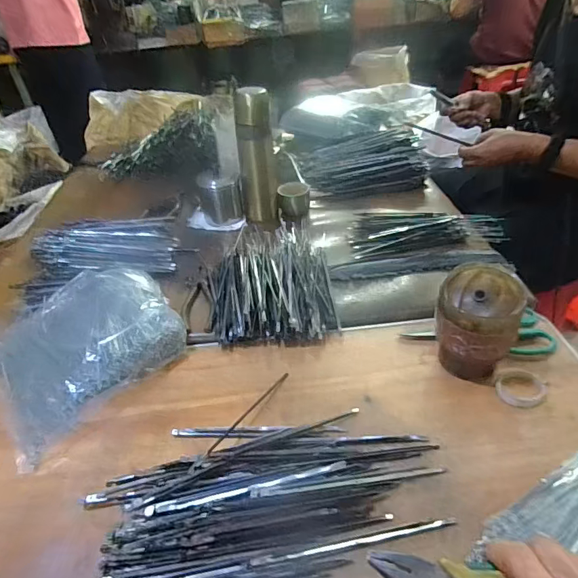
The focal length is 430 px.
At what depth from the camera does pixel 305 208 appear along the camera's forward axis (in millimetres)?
833

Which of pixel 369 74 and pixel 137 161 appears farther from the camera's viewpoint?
pixel 369 74

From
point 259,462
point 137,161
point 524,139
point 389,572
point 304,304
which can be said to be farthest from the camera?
point 137,161

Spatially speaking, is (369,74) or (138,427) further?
(369,74)

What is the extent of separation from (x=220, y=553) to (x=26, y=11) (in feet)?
7.818

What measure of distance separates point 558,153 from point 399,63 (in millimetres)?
1681

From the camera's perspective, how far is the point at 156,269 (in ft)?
2.246

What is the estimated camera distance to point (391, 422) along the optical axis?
47.2 centimetres

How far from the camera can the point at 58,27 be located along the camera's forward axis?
1909 mm

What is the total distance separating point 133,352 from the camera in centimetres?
52.5

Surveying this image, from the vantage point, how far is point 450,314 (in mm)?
462

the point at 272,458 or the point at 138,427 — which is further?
the point at 138,427

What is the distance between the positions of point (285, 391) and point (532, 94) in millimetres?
852

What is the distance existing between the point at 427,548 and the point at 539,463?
14.9 centimetres

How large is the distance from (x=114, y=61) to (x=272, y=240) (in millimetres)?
2290

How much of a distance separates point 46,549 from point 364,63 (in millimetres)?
2409

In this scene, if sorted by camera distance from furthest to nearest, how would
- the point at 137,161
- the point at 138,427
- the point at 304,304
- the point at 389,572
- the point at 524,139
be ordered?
the point at 137,161 > the point at 524,139 > the point at 304,304 > the point at 138,427 > the point at 389,572

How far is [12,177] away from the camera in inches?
64.06

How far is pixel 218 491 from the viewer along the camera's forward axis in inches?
16.25

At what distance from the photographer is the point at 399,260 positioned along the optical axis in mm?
679

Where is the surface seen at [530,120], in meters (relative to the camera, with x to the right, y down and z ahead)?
(0.525, -0.365, 0.920)

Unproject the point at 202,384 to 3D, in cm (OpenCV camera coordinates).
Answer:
(-10.8, 11.9, 53.2)

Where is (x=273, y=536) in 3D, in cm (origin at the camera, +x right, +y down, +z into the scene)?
(-1.4, 21.5, 37.7)
